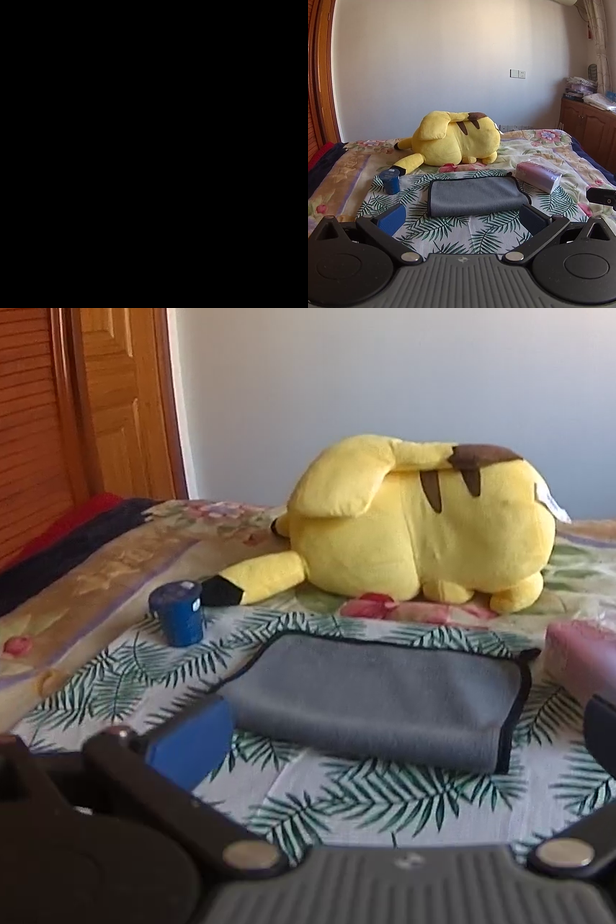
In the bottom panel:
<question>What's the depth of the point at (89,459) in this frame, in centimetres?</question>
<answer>~101.0 centimetres.</answer>
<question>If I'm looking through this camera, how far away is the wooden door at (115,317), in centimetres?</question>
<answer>~156.3 centimetres.</answer>
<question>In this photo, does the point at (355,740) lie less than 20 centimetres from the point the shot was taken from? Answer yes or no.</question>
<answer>No.</answer>
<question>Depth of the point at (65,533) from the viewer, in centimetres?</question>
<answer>~96.1 centimetres.</answer>
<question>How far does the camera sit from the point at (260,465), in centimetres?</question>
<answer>~195.8 centimetres.</answer>
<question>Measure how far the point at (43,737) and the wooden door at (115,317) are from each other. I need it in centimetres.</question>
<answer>~160.2 centimetres.</answer>
